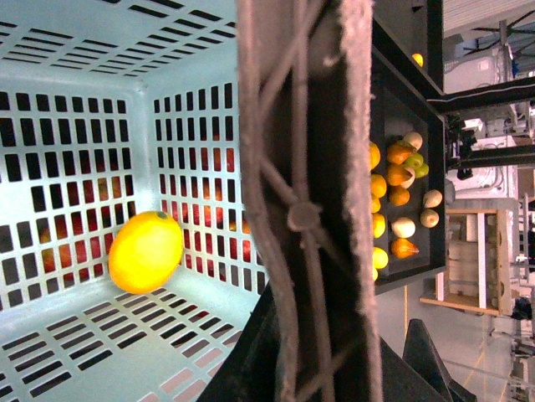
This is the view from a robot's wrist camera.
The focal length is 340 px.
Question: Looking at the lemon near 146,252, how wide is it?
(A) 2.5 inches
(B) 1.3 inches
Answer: (A)

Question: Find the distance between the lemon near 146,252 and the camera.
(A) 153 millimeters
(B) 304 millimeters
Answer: (B)

